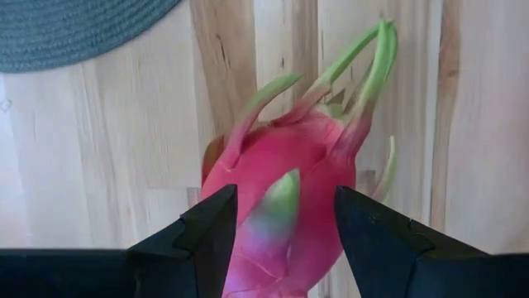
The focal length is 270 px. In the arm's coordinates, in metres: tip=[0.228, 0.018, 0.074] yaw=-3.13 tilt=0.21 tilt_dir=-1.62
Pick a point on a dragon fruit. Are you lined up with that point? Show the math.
Dragon fruit: at (285, 158)
Going straight down, the gripper lands at: (289, 194)
Gap right in the picture ≈ -0.001 m
Gap up in the picture ≈ 0.014 m
Picture right, in the arm's axes = (cos(yaw), sin(yaw)) = (cos(-3.13), sin(-3.13)) = (-1.000, -0.012)
Picture up, in the arm's axes = (-sin(yaw), cos(yaw)) = (0.012, -1.000)
Move = gap right × picture right + gap up × picture up = -0.001 × (-1.000, -0.012) + 0.014 × (0.012, -1.000) = (0.001, -0.014) m
Goal = tip + move = (0.228, 0.018) + (0.001, -0.014) = (0.229, 0.004) m
Distance to move = √(0.001² + (-0.014)²) = 0.014 m
Lined up (within 0.02 m)? 0.014 < 0.02, so yes
